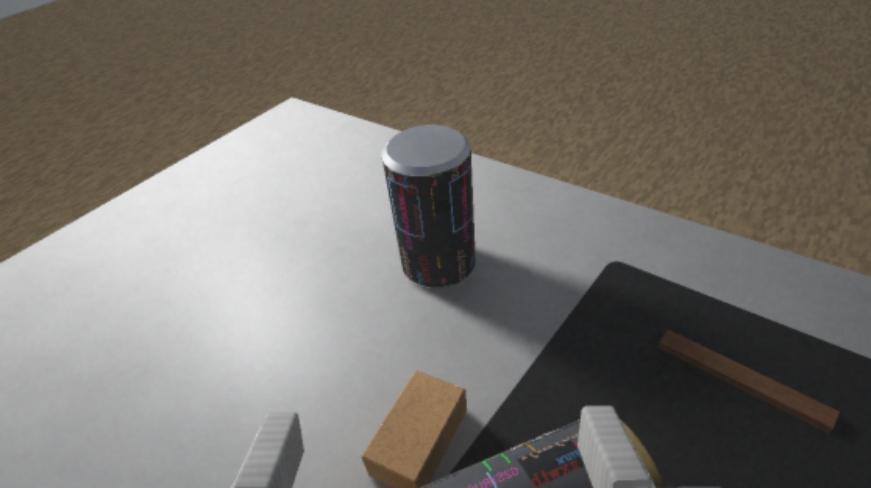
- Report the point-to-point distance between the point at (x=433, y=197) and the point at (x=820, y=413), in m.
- 0.288 meters
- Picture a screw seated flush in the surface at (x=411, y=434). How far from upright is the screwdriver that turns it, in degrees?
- 0°
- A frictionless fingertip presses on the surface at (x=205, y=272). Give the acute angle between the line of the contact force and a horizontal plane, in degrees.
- 90°
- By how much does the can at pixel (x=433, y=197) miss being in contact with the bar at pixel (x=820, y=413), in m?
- 0.159 meters
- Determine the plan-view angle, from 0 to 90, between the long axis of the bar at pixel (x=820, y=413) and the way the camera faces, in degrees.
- 44°
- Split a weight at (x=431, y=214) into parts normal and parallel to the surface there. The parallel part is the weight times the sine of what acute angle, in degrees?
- 90°
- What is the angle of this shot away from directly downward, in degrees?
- 49°
